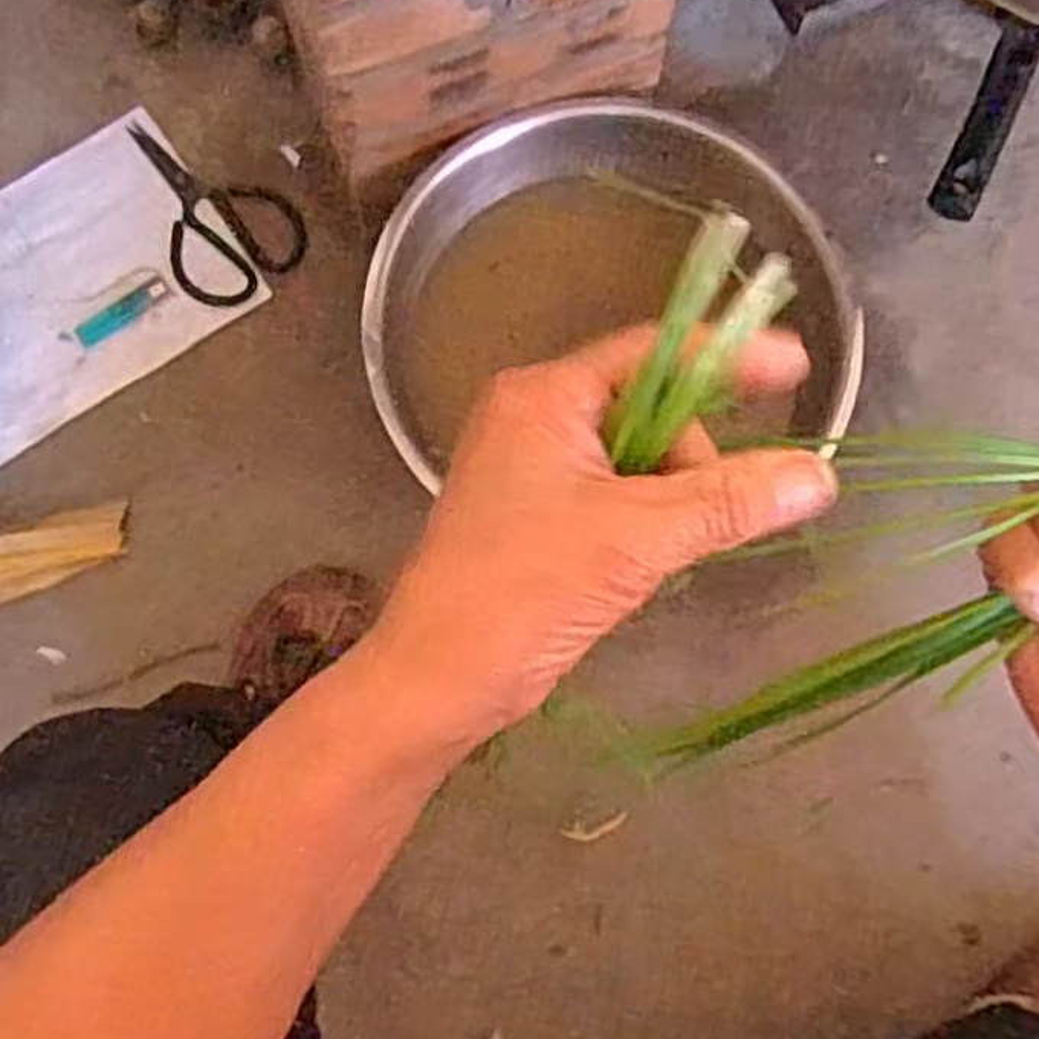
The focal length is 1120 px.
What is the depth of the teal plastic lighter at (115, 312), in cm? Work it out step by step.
Endpoints: (77, 344), (164, 280)
True size ≈ 8.2 cm
Size in the image = √((164 − 77)² + (344 − 280)²) = 108 px
Depth = focal length × true size ÷ size in the image = 1120 × 8.2 ÷ 108 = 85.0 cm
